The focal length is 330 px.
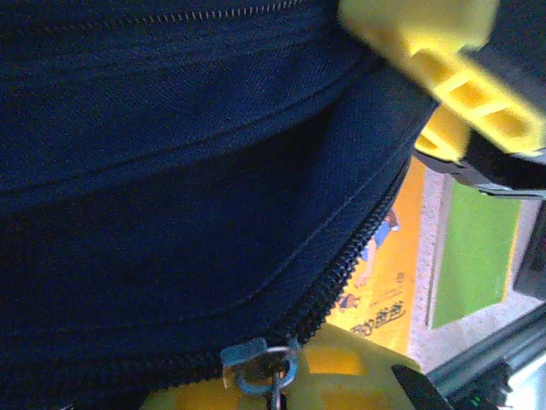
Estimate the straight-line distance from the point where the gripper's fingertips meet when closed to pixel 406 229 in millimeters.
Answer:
218

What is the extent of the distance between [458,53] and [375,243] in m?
0.208

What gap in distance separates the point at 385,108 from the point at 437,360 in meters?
0.369

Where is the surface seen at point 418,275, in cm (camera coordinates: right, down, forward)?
(14.3, 7.0, 32.5)

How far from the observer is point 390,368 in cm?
6.1

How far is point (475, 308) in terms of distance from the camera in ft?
1.258

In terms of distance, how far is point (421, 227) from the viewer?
314 mm

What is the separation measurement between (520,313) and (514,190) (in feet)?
1.498

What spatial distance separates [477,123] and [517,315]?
49.4 cm

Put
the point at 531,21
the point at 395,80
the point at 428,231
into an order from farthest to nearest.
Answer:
the point at 428,231
the point at 395,80
the point at 531,21

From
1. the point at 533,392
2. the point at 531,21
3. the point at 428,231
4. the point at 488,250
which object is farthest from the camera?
the point at 533,392

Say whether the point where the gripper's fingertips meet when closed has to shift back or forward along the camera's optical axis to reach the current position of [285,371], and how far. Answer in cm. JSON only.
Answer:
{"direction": "back", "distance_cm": 3.2}

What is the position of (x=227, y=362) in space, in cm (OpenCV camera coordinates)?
(-0.9, 2.9, 6.2)

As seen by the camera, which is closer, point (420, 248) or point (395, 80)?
point (395, 80)

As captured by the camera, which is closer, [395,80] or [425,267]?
[395,80]

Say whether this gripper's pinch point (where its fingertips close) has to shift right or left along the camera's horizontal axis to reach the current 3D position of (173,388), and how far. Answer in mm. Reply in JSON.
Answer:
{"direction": "left", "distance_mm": 18}

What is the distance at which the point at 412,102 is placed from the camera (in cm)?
10.5

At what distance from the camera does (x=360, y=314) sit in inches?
10.67

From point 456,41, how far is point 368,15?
25 mm

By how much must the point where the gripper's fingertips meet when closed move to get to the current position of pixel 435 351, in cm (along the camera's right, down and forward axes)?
(17.9, 12.9, 27.2)

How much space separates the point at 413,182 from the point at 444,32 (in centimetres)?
22.1

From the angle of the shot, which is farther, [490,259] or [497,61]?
[490,259]

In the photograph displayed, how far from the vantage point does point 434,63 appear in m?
0.083

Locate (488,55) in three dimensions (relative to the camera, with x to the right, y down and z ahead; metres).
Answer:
(0.045, -0.031, 0.069)

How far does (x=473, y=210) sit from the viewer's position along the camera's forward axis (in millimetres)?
345

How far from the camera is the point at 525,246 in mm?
425

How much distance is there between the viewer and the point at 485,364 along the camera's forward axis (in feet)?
1.426
